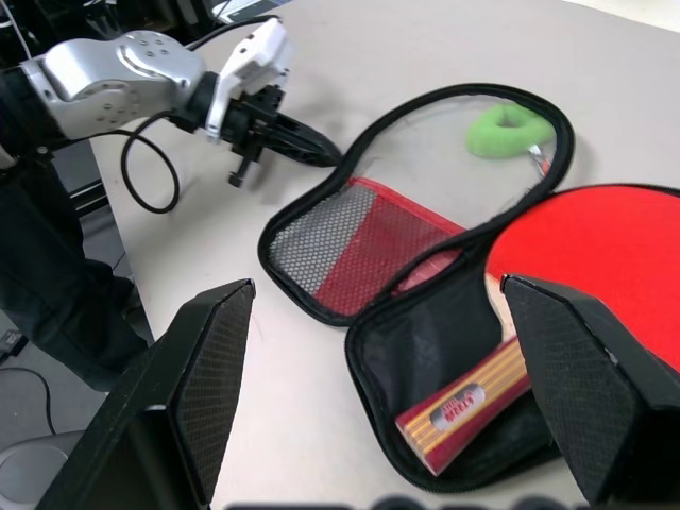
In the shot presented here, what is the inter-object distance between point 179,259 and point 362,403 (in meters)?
0.22

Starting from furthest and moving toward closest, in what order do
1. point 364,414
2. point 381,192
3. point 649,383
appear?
point 381,192, point 364,414, point 649,383

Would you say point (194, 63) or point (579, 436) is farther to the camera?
point (194, 63)

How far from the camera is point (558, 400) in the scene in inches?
3.16

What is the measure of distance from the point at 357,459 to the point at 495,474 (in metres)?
0.08

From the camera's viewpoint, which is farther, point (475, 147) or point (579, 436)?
point (475, 147)

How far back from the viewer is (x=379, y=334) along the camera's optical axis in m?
0.28

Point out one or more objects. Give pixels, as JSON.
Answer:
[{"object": "table tennis paddle", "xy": [611, 255]}]

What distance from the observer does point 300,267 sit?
33.8cm

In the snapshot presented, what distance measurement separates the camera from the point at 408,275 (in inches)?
11.74

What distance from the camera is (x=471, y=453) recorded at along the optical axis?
207 mm

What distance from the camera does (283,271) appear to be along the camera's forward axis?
13.31 inches

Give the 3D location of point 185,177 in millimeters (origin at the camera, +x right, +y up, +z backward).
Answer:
(-160, 82, -450)

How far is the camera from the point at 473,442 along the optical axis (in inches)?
8.19

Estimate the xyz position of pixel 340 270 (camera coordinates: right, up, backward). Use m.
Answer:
(0.005, -0.012, -0.325)

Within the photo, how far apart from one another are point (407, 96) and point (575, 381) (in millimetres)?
427

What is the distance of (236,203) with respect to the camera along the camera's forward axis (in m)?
0.41

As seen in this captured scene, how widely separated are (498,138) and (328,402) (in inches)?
10.00
